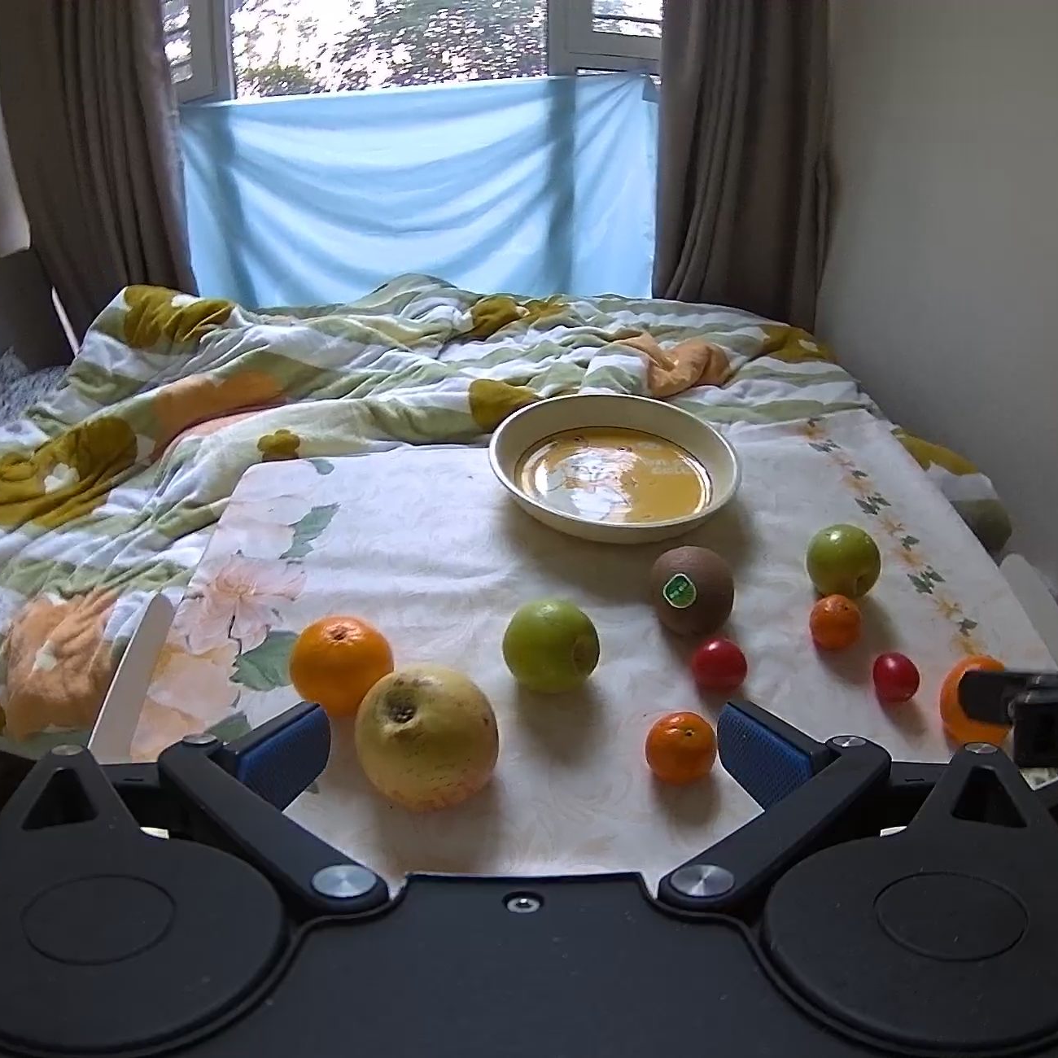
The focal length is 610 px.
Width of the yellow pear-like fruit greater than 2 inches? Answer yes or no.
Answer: yes
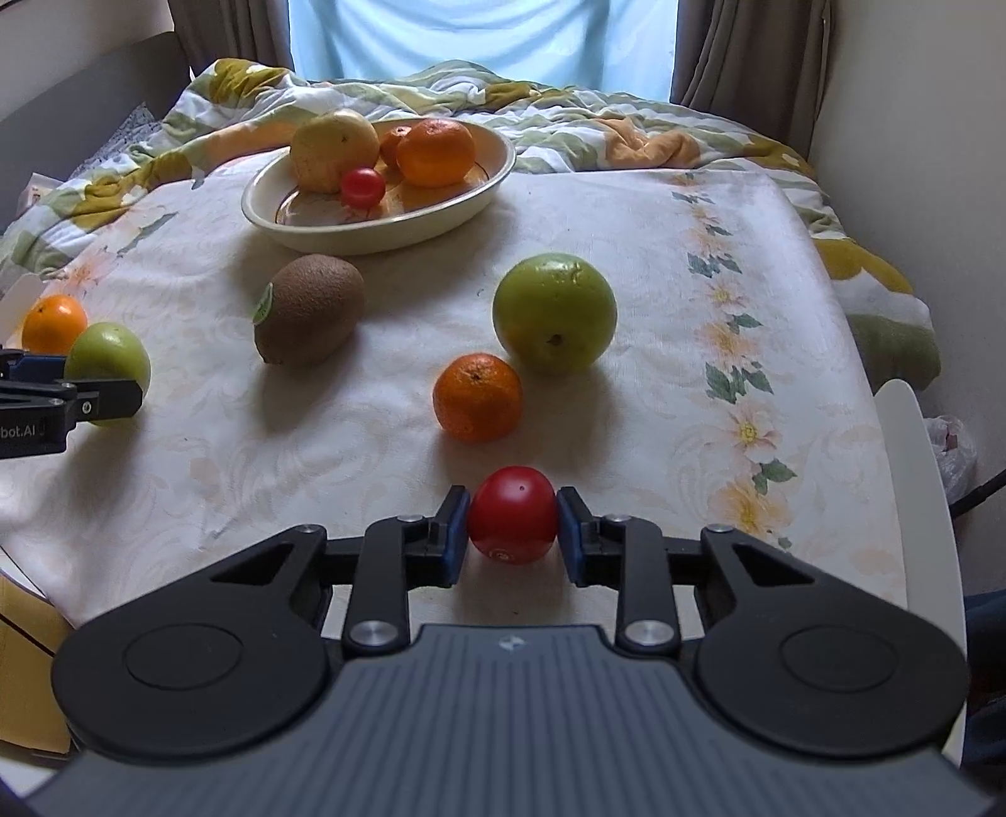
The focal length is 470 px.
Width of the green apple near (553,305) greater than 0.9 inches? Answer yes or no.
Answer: yes
